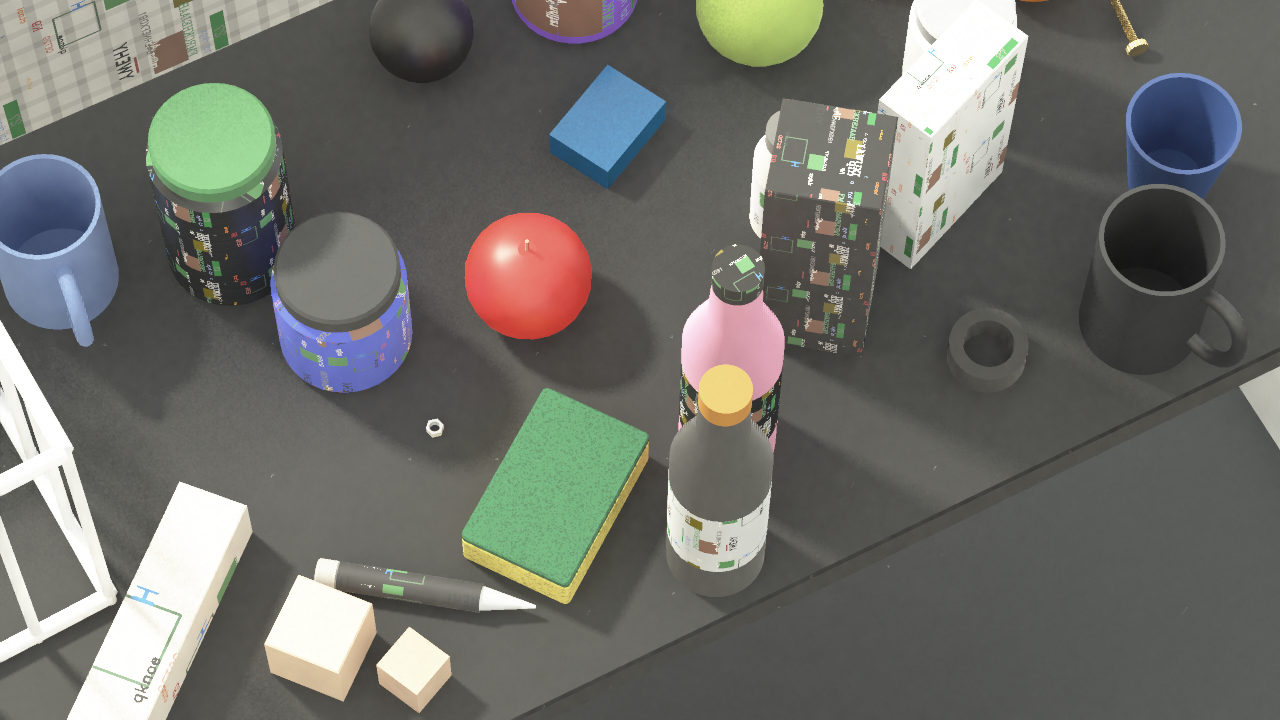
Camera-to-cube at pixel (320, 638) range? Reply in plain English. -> The distance between the lens and the cube at pixel (320, 638) is 2.24 metres.
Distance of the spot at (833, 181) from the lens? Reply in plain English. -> The distance from the camera to the spot at (833, 181) is 2.21 metres.
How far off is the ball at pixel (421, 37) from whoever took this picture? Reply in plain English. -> In camera coordinates, the ball at pixel (421, 37) has a depth of 2.40 metres.
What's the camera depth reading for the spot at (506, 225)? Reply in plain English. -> The distance from the camera to the spot at (506, 225) is 2.34 metres.
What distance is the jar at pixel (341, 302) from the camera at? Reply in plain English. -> Measured from the camera, the jar at pixel (341, 302) is 2.28 metres away.
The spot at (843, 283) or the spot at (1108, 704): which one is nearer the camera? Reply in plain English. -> In this photo, of the spot at (843, 283) and the spot at (1108, 704), the one closer to the camera is the spot at (843, 283).
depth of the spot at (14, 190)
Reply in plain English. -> From where the picture was taken, the spot at (14, 190) is about 2.34 metres away.
